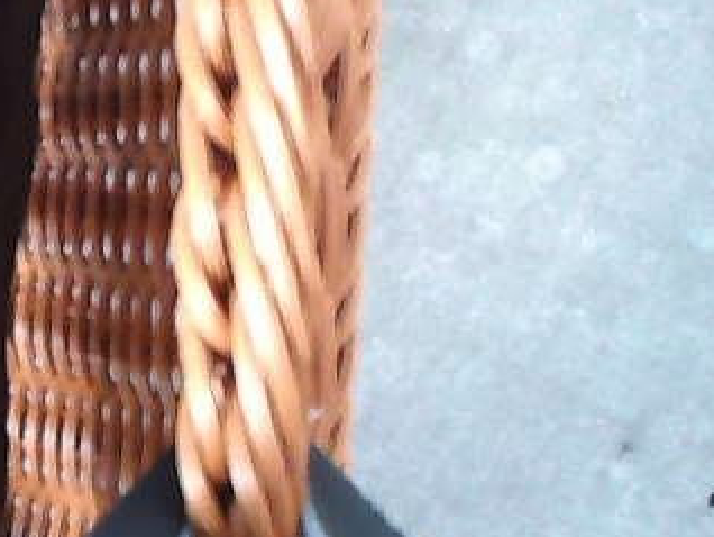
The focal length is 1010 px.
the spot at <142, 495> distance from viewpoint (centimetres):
10.8
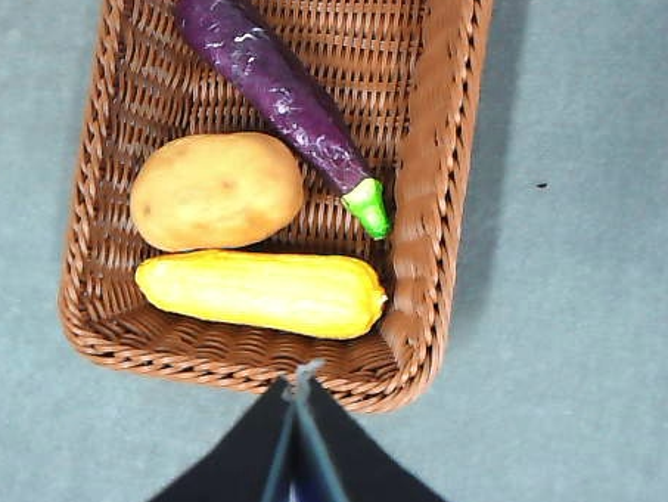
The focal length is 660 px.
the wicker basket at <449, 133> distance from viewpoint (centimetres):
31.4
